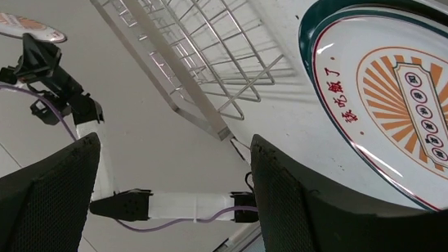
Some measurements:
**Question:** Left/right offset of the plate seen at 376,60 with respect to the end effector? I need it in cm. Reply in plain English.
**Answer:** To be in line with the plate seen at 376,60, the fingertips should slide 13.8 centimeters to the right.

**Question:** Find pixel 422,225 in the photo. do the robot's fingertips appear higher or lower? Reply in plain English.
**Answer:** In the photo, the robot's fingertips appear higher than pixel 422,225.

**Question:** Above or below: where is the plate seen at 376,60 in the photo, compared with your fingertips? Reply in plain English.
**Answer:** In the photo, the plate seen at 376,60 is above the fingertips.

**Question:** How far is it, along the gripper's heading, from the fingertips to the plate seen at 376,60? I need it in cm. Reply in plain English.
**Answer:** Projected onto the approach axis, the distance from the fingertips to the plate seen at 376,60 comes to 8.3 centimeters.

